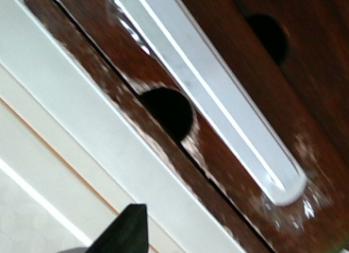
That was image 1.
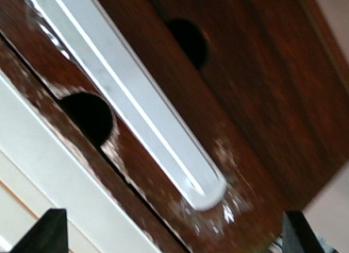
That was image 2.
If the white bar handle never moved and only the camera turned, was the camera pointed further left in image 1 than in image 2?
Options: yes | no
yes
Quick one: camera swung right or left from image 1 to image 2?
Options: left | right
right
